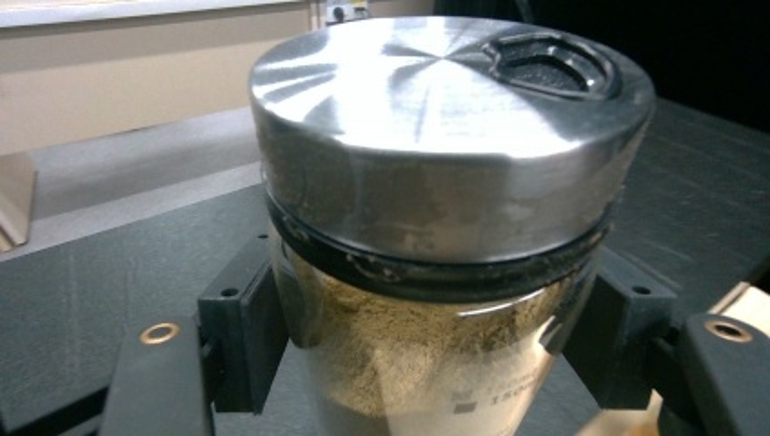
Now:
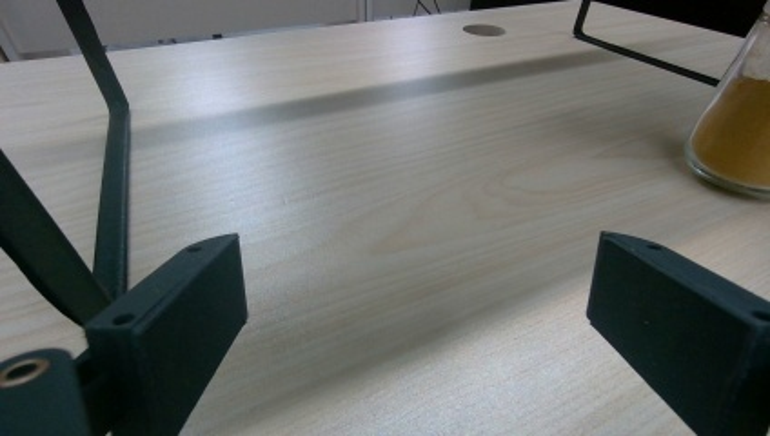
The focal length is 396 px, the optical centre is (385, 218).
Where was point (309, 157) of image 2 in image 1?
out of view
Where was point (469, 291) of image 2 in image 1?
out of view
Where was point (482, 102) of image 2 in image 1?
hidden
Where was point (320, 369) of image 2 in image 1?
out of view
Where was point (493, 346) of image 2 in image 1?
out of view
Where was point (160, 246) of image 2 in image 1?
out of view
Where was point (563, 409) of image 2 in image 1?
out of view
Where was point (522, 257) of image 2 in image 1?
out of view
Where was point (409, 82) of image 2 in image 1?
hidden
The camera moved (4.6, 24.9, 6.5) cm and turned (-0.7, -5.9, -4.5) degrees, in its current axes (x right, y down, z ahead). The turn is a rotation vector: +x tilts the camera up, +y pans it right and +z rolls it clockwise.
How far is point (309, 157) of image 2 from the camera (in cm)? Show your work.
In image 1: out of view, so can't triangulate
Estimated depth ≈ 27.3 cm
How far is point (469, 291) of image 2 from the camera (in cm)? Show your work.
In image 1: out of view, so can't triangulate
Estimated depth ≈ 18.4 cm
